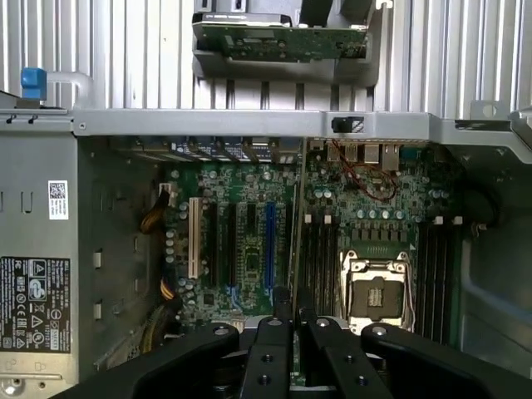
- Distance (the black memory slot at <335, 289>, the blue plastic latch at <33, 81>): 0.318 m
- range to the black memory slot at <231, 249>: 0.350 m
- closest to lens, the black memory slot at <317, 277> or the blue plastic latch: the blue plastic latch
